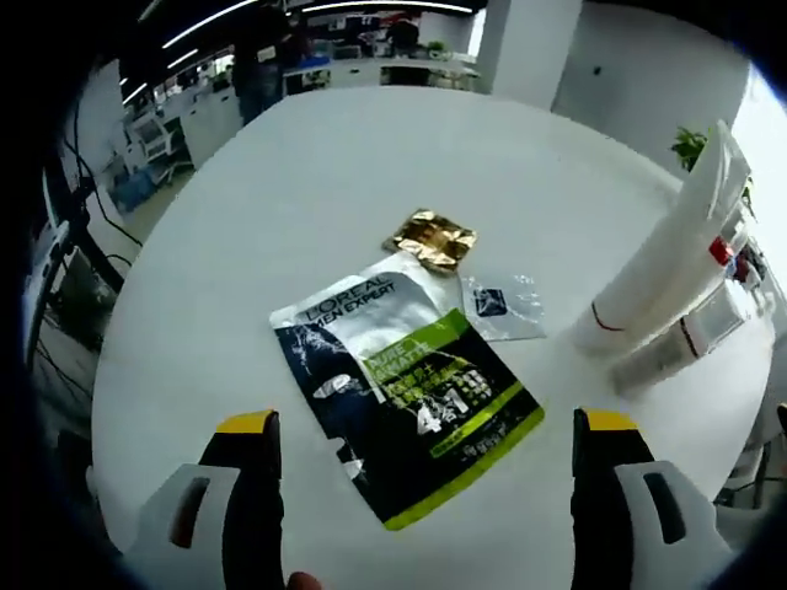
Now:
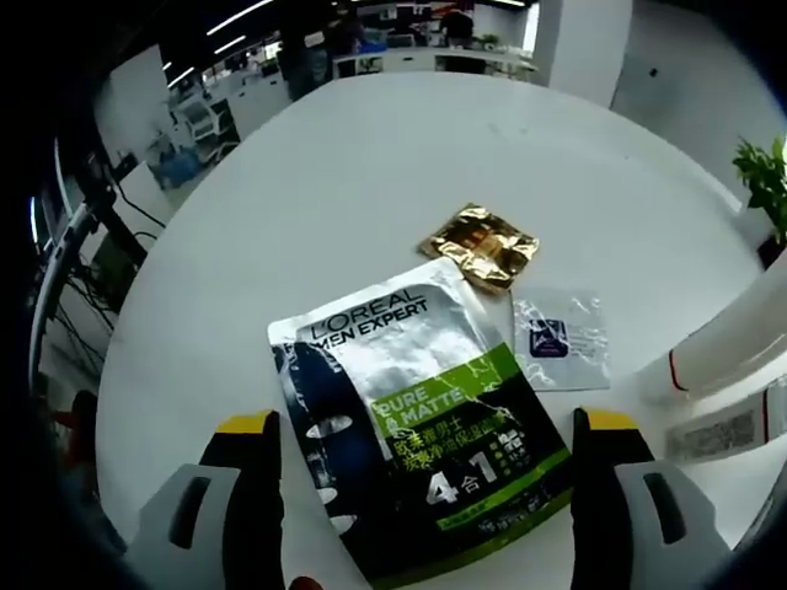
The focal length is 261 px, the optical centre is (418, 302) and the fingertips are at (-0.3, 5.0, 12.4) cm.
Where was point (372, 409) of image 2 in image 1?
[364, 365]
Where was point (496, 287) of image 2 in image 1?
[445, 269]
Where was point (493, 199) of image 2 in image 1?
[439, 203]
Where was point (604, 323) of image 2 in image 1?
[536, 290]
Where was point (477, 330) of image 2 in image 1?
[435, 301]
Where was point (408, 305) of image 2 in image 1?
[380, 287]
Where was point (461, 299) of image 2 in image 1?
[420, 280]
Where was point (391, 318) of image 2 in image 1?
[369, 298]
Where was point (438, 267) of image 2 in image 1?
[399, 258]
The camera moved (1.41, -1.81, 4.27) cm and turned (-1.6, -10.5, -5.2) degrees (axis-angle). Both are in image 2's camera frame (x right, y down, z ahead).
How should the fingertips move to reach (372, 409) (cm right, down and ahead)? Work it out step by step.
Match in image 1: (364, 365)
Lens distortion: too large to triangulate
Estimated depth: about 11.4 cm
Right of the camera: about -2.1 cm
Down from the camera: about 5.0 cm
From the fingertips = (right, down, depth) - fingertips = (-2.1, 5.0, 11.4) - (-0.3, 5.0, 12.4) = (-1.8, 0.0, -1.0) cm
Between the fingers? yes
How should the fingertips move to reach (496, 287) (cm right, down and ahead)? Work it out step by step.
Match in image 1: (445, 269)
Lens distortion: small
Corrected for the turn = (445, 269) rotated by (1.6, 10.5, 5.2) degrees = (498, 265)
Shift in y = 265 - 287 = -22 px
Pixels from centre = 265 - 302 = -37 px
Depth = (focal length * move down - pixels from centre * move ahead) / shift = (261 * (-1.81) - (-37) * 4.27) / (-22) = (-472.41 - (-157.99)) / (-22) = -314.42 / (-22) = 14.3 cm
Right of the camera = (x - centre x) * depth / focal length = (496 - 418) * 14.3 / 261 = 4.3 cm
Down from the camera = (y - centre y) * depth / focal length = (287 - 302) * 14.3 / 261 = -0.8 cm
From the fingertips = (right, down, depth) - fingertips = (4.3, -0.8, 14.3) - (-0.3, 5.0, 12.4) = (4.6, -5.8, 1.9) cm
Between the fingers? no
